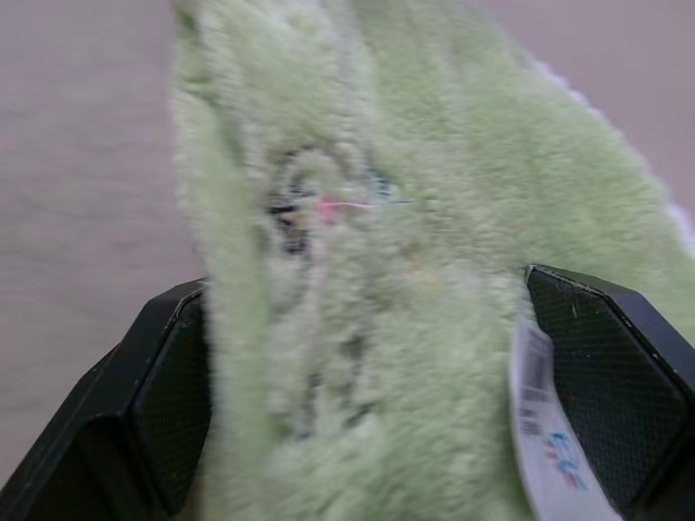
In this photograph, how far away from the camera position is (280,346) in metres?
0.065

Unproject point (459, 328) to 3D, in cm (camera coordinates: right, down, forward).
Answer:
(2.3, 1.3, 8.2)

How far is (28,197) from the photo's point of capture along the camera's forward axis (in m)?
0.086

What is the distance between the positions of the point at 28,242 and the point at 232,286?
0.157ft

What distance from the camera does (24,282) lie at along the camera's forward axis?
8.1 centimetres

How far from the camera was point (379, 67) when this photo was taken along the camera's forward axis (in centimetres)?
10.6

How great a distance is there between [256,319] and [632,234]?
0.319 feet

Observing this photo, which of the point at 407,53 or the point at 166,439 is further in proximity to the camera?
the point at 407,53

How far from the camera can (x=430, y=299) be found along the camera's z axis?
0.081m

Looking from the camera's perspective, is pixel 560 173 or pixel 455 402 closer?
pixel 455 402

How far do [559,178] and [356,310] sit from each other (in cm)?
7.5

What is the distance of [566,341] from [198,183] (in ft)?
0.244

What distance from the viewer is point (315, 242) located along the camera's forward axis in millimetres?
70

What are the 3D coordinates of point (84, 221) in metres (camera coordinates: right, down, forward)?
(-0.053, -0.008, 0.087)

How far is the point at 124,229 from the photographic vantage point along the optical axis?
0.288ft

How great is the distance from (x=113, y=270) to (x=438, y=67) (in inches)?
3.75

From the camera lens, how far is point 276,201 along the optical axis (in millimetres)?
71

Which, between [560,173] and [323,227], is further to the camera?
[560,173]

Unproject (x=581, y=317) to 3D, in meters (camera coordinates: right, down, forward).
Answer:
(0.044, 0.011, 0.078)

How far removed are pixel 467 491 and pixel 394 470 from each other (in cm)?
1.5

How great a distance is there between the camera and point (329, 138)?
80 mm
